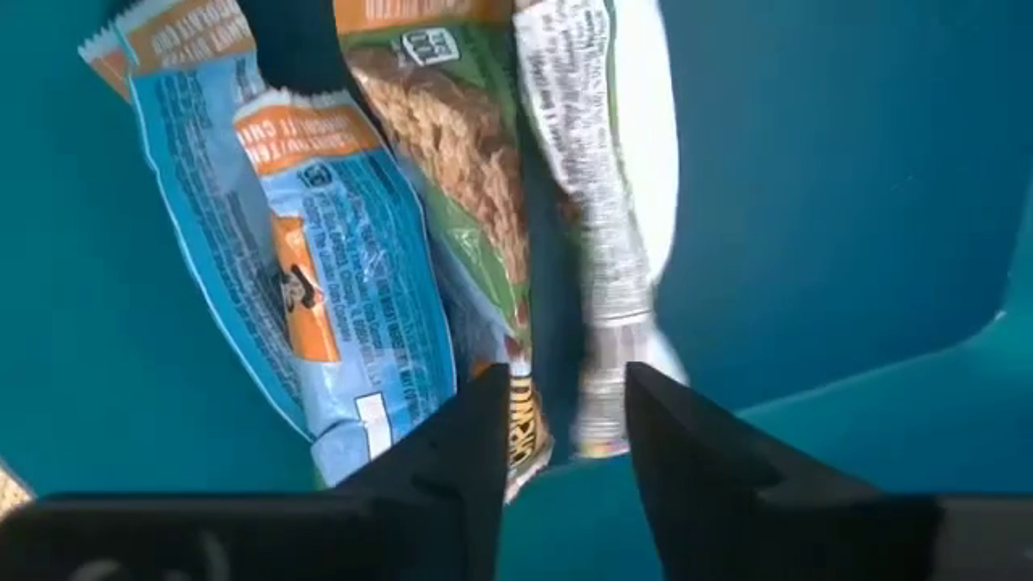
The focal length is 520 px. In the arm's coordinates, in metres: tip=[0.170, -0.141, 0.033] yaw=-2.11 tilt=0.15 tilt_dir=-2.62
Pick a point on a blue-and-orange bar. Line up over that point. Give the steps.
Blue-and-orange bar: pixel (309, 275)
Going straight down, the gripper lands at: (537, 302)
Offset right in the picture: about -0.049 m
Offset up in the picture: about 0.025 m
Picture right, in the arm's axes = (cos(yaw), sin(yaw)) = (cos(-2.11), sin(-2.11)) = (-0.513, -0.858)
Picture up, in the arm's axes = (-sin(yaw), cos(yaw)) = (0.858, -0.513)
Move = offset right * picture right + offset up * picture up = -0.049 * (-0.513, -0.858) + 0.025 * (0.858, -0.513) = (0.047, 0.029) m
Goal = tip + move = (0.170, -0.141) + (0.047, 0.029) = (0.217, -0.112) m
Length of the move = sqrt(0.047^2 + 0.029^2) = 0.055 m
Lined up already (within 0.02 m)? 0.055 >= 0.02, so no
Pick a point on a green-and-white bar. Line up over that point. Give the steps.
Green-and-white bar: pixel (601, 181)
Going straight down, the gripper lands at: (537, 302)
Offset right in the picture: about 0.010 m
Offset up in the picture: about 0.038 m
Picture right, in the arm's axes = (cos(yaw), sin(yaw)) = (cos(-2.11), sin(-2.11)) = (-0.513, -0.858)
Picture up, in the arm's axes = (-sin(yaw), cos(yaw)) = (0.858, -0.513)
Move = offset right * picture right + offset up * picture up = 0.010 * (-0.513, -0.858) + 0.038 * (0.858, -0.513) = (0.027, -0.028) m
Goal = tip + move = (0.170, -0.141) + (0.027, -0.028) = (0.197, -0.169) m
Length of the move = sqrt(0.027^2 + (-0.028)^2) = 0.039 m
Lined up already (within 0.02 m)? 0.039 >= 0.02, so no
